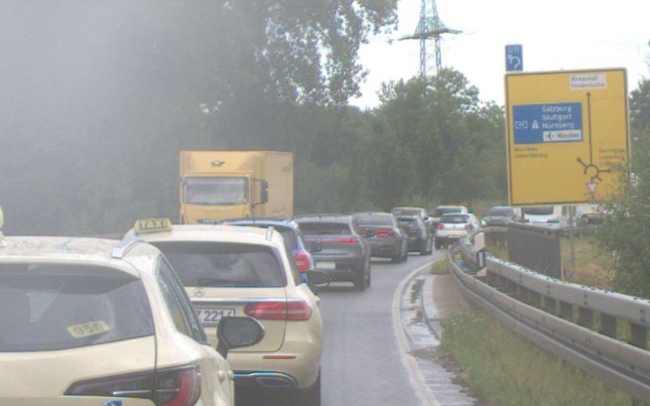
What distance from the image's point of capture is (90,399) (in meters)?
9.65

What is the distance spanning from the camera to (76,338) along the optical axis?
9854 mm

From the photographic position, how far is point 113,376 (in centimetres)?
976

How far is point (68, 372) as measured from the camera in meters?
9.72

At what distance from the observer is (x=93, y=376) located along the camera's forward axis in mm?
9744

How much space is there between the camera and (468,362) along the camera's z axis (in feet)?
97.4

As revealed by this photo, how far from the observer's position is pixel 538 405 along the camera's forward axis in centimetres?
2056

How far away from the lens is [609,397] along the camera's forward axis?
2075cm
